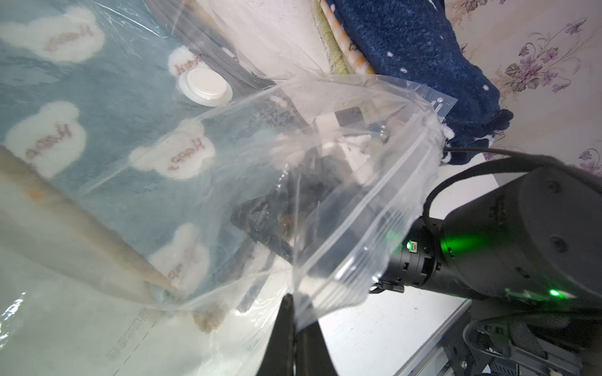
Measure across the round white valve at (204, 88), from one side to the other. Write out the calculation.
Physical size ≈ 4.5 cm
Edges: (196, 103), (215, 71)
Size in the image = sqrt((215 - 196)^2 + (103 - 71)^2) = 37 px
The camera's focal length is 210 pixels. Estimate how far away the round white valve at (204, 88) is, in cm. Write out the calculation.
Depth = focal length * physical size / size in the image = 210 * 4.5 / 37 = 25.5 cm
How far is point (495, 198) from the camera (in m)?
0.127
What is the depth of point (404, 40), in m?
0.324
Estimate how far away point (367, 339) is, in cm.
28.6
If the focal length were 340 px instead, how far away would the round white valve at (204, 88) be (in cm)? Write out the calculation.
Depth = focal length * physical size / size in the image = 340 * 4.5 / 37 = 41.4 cm
